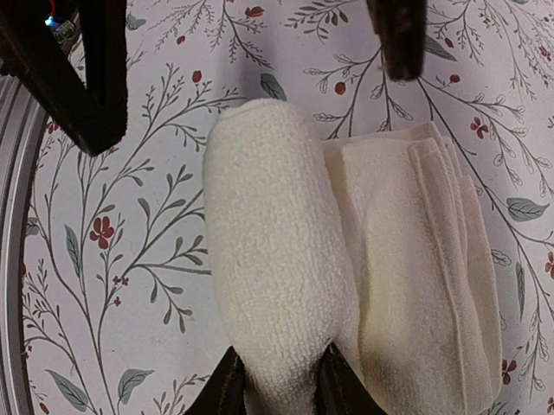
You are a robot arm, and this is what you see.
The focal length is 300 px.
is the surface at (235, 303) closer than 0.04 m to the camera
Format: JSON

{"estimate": false}

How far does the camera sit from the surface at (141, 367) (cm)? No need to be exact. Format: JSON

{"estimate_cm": 11}

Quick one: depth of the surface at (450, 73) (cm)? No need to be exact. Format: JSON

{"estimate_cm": 14}

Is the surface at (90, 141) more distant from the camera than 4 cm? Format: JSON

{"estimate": true}

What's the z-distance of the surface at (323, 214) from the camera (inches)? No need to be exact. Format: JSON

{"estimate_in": 3}

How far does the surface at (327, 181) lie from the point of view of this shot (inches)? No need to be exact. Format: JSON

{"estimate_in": 3}

